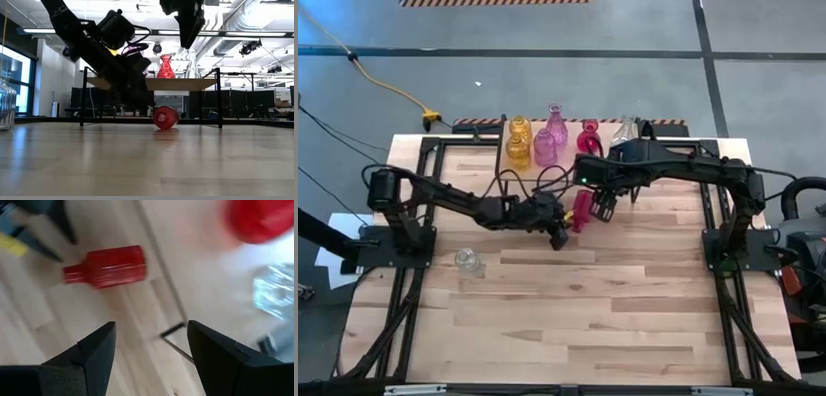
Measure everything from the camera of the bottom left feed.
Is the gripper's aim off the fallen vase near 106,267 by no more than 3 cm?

Nope

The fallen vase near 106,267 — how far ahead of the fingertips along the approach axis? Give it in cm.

Roughly 16.3 cm

